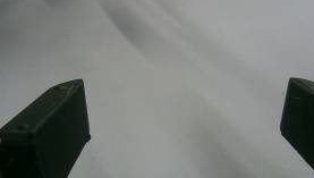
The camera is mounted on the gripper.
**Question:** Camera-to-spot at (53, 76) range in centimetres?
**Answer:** 23.9cm

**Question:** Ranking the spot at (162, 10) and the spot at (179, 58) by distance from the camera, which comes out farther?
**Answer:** the spot at (162, 10)

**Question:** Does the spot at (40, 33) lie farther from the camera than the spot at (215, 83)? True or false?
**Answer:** true

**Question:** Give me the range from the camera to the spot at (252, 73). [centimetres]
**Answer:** 18.2cm

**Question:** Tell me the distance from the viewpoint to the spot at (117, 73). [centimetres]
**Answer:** 21.9cm

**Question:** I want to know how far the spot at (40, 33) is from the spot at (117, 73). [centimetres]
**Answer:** 12.6cm

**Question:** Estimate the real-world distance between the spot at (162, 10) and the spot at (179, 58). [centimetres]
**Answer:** 6.8cm

